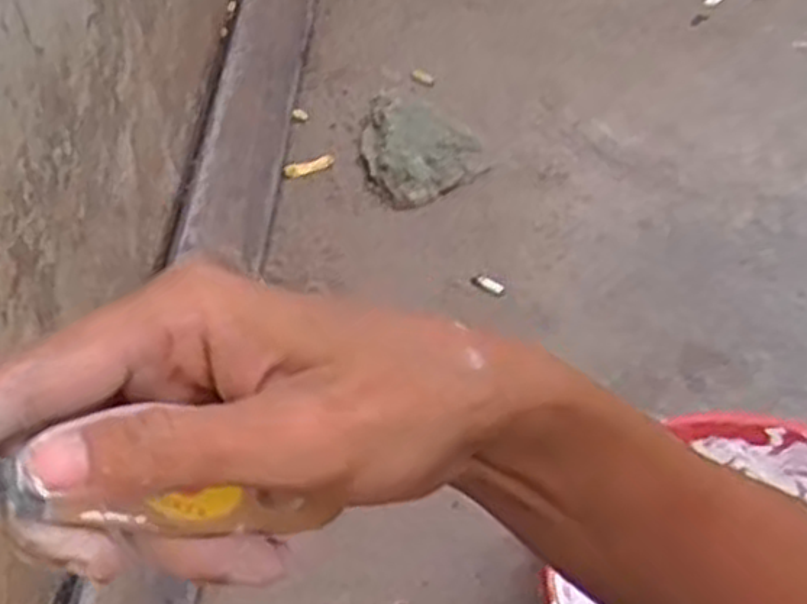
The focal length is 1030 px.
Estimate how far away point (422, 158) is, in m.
1.00
